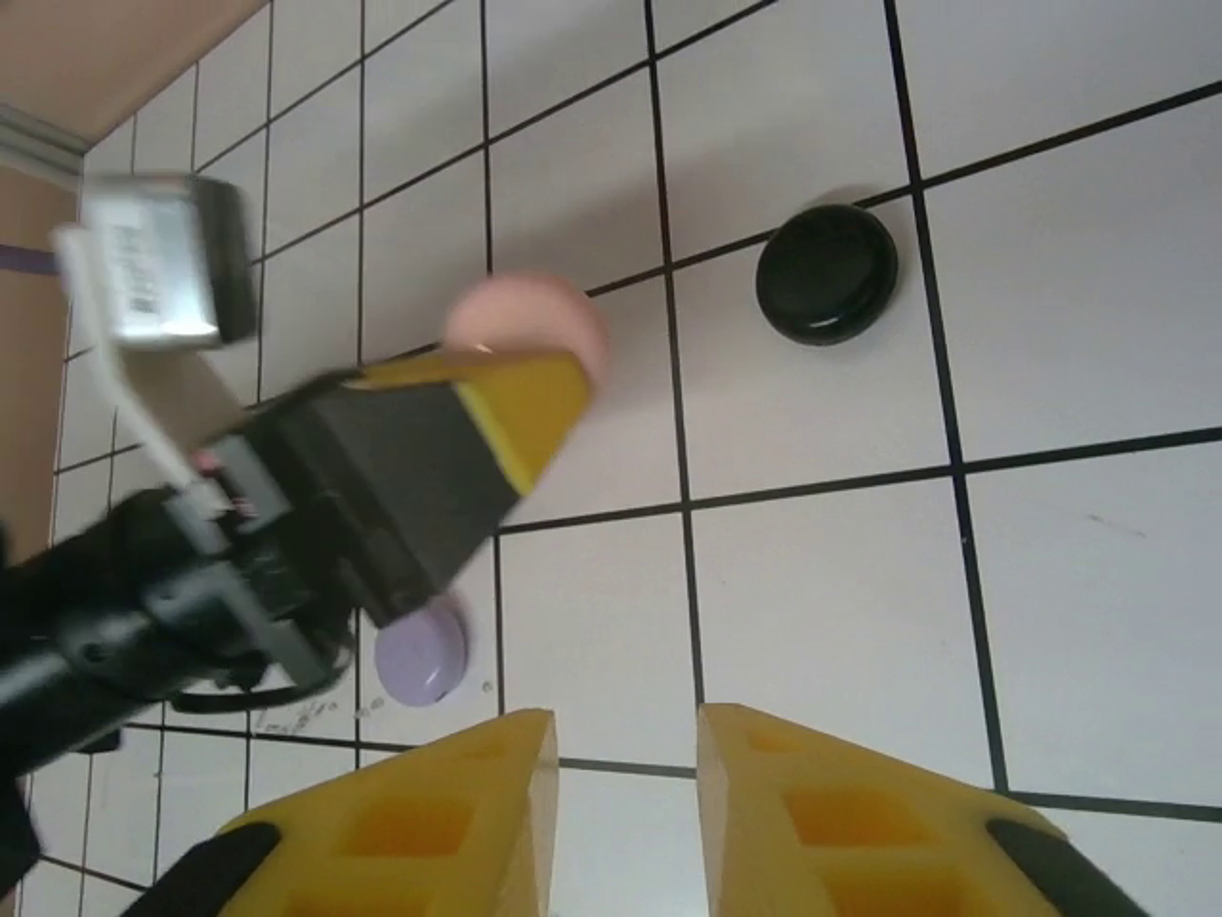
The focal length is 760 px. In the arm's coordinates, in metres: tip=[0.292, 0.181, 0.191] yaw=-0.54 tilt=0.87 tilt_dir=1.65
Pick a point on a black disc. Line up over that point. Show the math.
Black disc: at (825, 274)
Spot straight below the gripper: (944, 666)
Offset right in the picture: about -0.021 m
Offset up in the picture: about 0.130 m
Picture right, in the arm's axes = (cos(yaw), sin(yaw)) = (cos(-0.54), sin(-0.54)) = (0.858, -0.514)
Picture up, in the arm's axes = (-sin(yaw), cos(yaw)) = (0.514, 0.858)
Move = offset right * picture right + offset up * picture up = -0.021 * (0.858, -0.514) + 0.130 * (0.514, 0.858) = (0.049, 0.122) m
Goal = tip + move = (0.292, 0.181) + (0.049, 0.122) = (0.341, 0.303) m
Length of the move = sqrt(0.049^2 + 0.122^2) = 0.131 m
Lined up to begin with (within 0.02 m)? 0.131 >= 0.02, so no
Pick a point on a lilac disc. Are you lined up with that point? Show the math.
Lilac disc: at (422, 656)
Spot straight below the gripper: (944, 666)
Offset right in the picture: about -0.220 m
Offset up in the picture: about 0.002 m
Picture right, in the arm's axes = (cos(yaw), sin(yaw)) = (cos(-0.54), sin(-0.54)) = (0.858, -0.514)
Picture up, in the arm's axes = (-sin(yaw), cos(yaw)) = (0.514, 0.858)
Move = offset right * picture right + offset up * picture up = -0.220 * (0.858, -0.514) + 0.002 * (0.514, 0.858) = (-0.188, 0.115) m
Goal = tip + move = (0.292, 0.181) + (-0.188, 0.115) = (0.104, 0.296) m
Length of the move = sqrt((-0.188)^2 + 0.115^2) = 0.220 m
Lined up (within 0.02 m)? 0.220 >= 0.02, so no
